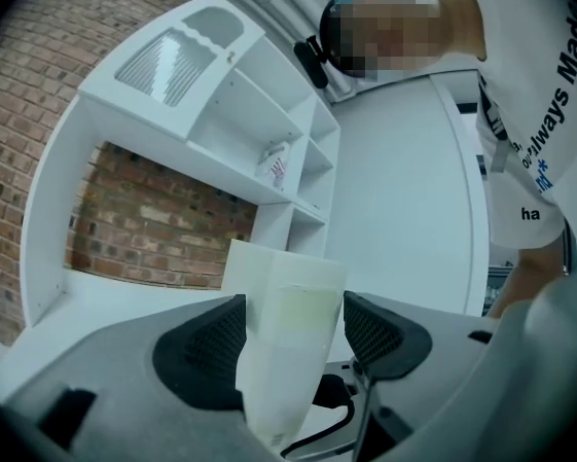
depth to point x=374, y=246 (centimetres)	86.4
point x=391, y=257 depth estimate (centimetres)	79.2
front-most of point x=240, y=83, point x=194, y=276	point x=240, y=83
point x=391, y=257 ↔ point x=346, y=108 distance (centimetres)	144.5
